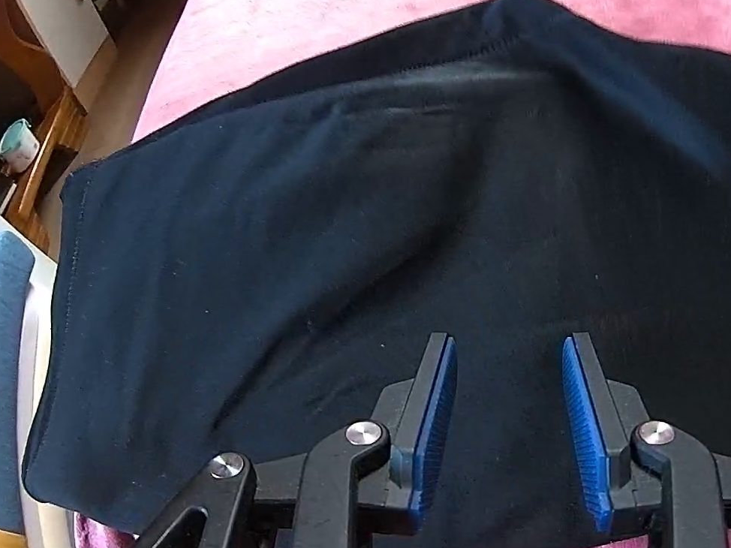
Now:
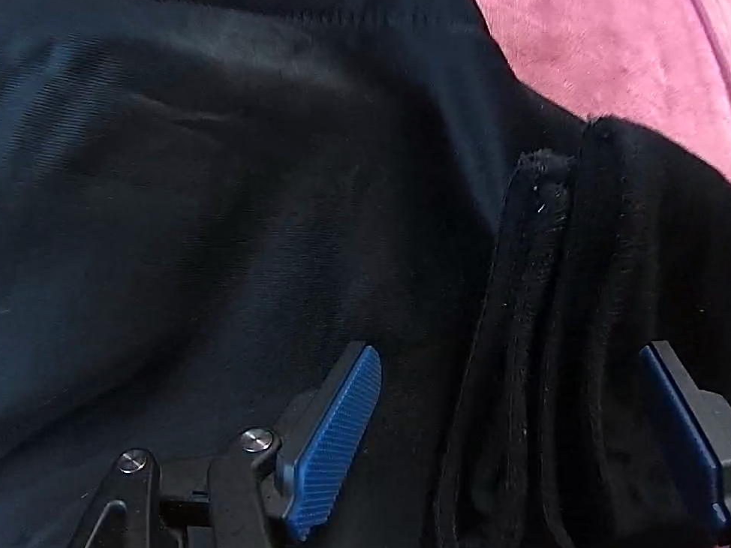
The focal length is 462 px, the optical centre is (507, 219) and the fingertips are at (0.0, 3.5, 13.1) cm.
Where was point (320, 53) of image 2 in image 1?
[491, 67]
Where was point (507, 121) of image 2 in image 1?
[630, 61]
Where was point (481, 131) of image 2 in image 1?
[612, 69]
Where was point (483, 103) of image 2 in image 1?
[607, 56]
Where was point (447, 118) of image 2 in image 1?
[582, 72]
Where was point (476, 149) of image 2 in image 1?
[612, 80]
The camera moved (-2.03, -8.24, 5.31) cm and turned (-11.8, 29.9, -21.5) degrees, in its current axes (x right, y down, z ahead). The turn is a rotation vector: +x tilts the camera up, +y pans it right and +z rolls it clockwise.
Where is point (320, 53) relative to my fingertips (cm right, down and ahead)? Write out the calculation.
In image 1: (491, 67)
Lens distortion: significant, but it mostly cancels in the depth
Corrected for the turn = (491, 67) rotated by (11.8, -29.9, 21.5) degrees = (309, -125)
Parallax in y = -125 − 53 = -178 px
Pixels from centre = -125 − 219 = -344 px
Depth = (focal length × move down − pixels from centre × move ahead) / parallax = (462 × (-8.24) − (-344) × 5.31) / (-178) = (-3806.88 − (-1826.64)) / (-178) = -1980.24 / (-178) = 11.1 cm
Right of the camera ≈ -5.0 cm
Down from the camera ≈ -4.5 cm
From the fingertips = (right, down, depth) − fingertips = (-5.0, -4.5, 11.1) − (0.0, 3.5, 13.1) = (-5.0, -8.0, -2.0) cm
Is that point where the fingertips would close? no
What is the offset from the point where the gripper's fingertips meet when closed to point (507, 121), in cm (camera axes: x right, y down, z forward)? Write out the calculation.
In image 1: (630, 61)
Lens distortion: small
Corrected for the turn = (630, 61) rotated by (11.8, -29.9, 21.5) degrees = (460, -32)
Parallax in y = -32 − 121 = -153 px
Pixels from centre = -32 − 219 = -251 px
Depth = (focal length × move down − pixels from centre × move ahead) / parallax = (462 × (-8.24) − (-251) × 5.31) / (-153) = (-3806.88 − (-1332.81)) / (-153) = -2474.07 / (-153) = 16.2 cm
Right of the camera = (x − centre x) × depth / focal length = (507 − 507) × 16.2 / 462 = 0.0 cm
Down from the camera = (y − centre y) × depth / focal length = (121 − 219) × 16.2 / 462 = -3.4 cm
From the fingertips = (right, down, depth) − fingertips = (0.0, -3.4, 16.2) − (0.0, 3.5, 13.1) = (0.0, -6.9, 3.1) cm
Is that point where the fingertips would close? no
